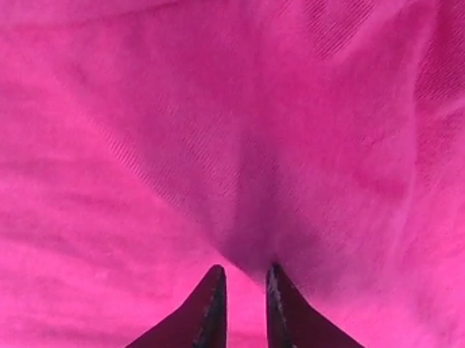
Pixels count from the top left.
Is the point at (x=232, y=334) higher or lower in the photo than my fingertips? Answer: lower
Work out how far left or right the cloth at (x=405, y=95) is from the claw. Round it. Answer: right 4 cm
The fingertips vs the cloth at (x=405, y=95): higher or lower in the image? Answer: lower
